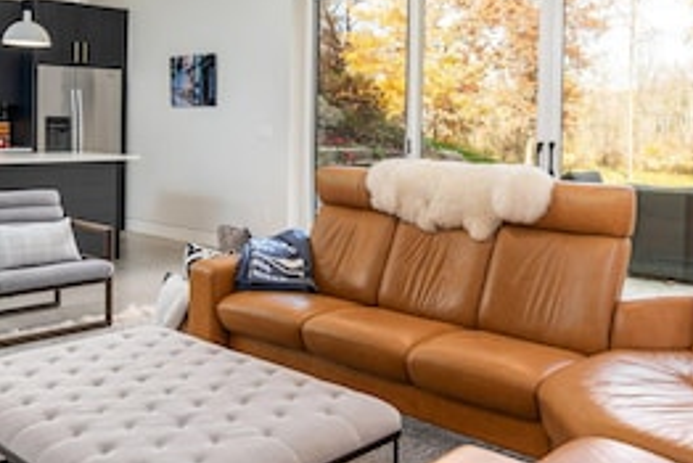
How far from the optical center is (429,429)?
3.43 meters

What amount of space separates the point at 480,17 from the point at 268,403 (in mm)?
3920

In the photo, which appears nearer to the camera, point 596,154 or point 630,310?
point 630,310

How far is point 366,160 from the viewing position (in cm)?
652

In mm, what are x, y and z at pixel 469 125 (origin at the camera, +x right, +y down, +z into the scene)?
(903, -784, 5719)

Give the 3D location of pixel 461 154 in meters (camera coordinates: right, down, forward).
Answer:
(0.85, -0.58, 5.80)

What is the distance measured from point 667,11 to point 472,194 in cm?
212

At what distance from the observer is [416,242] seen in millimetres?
3748

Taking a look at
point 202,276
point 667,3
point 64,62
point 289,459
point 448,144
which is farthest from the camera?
point 64,62

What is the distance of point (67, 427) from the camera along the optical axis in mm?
2300

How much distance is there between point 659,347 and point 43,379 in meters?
2.14

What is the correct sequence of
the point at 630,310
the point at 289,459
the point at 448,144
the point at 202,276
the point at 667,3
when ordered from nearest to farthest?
the point at 289,459 < the point at 630,310 < the point at 202,276 < the point at 667,3 < the point at 448,144

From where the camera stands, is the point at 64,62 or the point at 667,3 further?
the point at 64,62

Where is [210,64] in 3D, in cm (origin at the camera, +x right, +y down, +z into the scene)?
(-130, -161, 753)

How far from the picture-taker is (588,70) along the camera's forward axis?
503 centimetres

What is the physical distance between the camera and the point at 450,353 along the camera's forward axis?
2981mm

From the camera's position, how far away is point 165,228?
8347 millimetres

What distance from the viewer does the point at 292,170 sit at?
6.91m

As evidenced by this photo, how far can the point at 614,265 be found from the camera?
3120 mm

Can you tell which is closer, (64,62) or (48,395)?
(48,395)

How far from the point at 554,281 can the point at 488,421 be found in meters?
0.64

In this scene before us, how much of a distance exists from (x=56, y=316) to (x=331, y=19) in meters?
3.23

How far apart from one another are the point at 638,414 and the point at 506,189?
1.32 metres
